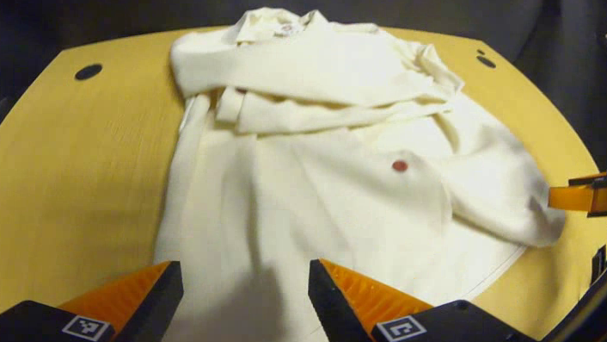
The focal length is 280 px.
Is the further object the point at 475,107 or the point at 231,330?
the point at 475,107

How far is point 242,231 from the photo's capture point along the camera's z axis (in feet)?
0.69

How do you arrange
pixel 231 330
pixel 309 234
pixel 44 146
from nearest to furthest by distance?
1. pixel 231 330
2. pixel 309 234
3. pixel 44 146

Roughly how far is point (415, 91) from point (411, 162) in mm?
134

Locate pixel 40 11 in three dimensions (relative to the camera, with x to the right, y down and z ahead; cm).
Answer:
(-48.4, -33.6, 24.7)

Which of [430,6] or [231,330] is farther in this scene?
[430,6]

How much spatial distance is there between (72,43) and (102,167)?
0.43 m

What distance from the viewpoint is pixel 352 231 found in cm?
21.9

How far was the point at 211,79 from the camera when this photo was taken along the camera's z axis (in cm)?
27.1

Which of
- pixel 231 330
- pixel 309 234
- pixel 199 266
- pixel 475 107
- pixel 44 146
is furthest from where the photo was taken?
pixel 475 107

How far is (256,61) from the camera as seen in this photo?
0.28 metres

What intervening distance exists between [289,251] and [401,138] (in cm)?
19.5

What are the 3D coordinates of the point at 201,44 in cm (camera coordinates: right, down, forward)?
(-16.4, -24.0, 39.1)

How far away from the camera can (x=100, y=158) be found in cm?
24.1

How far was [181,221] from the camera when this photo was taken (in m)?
0.21

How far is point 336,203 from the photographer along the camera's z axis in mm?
234

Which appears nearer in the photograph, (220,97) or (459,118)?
(220,97)

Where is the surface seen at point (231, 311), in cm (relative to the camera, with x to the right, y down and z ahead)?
(-4.4, 11.6, 16.9)

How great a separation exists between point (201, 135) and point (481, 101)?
457mm

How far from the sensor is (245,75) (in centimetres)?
27.0

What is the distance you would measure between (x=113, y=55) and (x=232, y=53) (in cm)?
30.0

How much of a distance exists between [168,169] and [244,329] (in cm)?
18.1

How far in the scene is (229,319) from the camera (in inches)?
6.48
